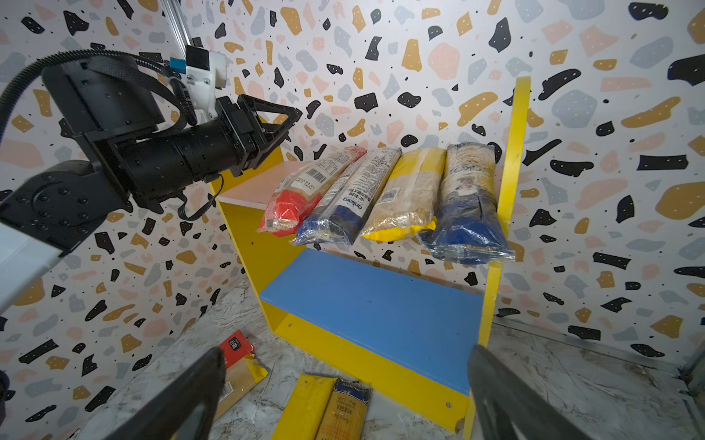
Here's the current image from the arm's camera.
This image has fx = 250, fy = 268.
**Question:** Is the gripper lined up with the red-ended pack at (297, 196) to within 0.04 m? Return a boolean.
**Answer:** false

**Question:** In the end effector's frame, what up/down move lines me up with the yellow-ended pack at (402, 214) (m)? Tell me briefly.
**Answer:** It's 0.028 m down in the gripper's frame.

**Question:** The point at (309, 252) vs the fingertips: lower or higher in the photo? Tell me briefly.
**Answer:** In the photo, the point at (309, 252) appears higher than the fingertips.

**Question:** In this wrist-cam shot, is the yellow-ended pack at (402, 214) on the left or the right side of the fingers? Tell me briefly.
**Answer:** Going by the photo, right.

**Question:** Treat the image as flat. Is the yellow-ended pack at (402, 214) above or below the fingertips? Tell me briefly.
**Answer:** The yellow-ended pack at (402, 214) appears above the fingertips in the image.

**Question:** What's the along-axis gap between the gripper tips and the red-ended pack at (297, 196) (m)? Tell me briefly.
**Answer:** 0.250 m along the approach axis.

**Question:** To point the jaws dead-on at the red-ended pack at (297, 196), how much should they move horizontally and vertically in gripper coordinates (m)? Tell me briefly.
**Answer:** Shift 0.064 m left and 0.039 m down.

